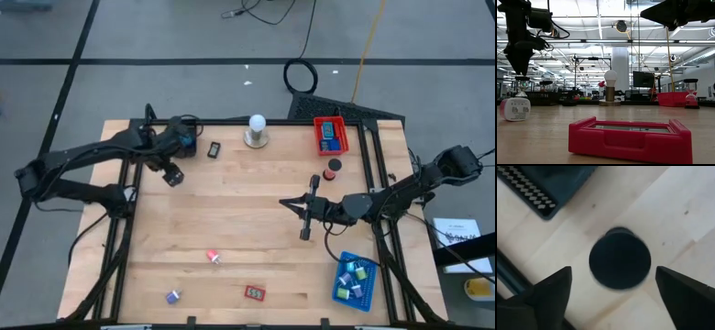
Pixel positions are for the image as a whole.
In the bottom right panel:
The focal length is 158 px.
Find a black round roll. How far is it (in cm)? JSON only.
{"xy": [620, 257], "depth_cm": 10.7}
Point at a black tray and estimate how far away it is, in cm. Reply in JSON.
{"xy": [539, 179], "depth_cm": 20.6}
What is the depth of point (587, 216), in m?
0.207
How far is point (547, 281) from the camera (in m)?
0.080
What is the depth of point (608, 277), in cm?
11.0
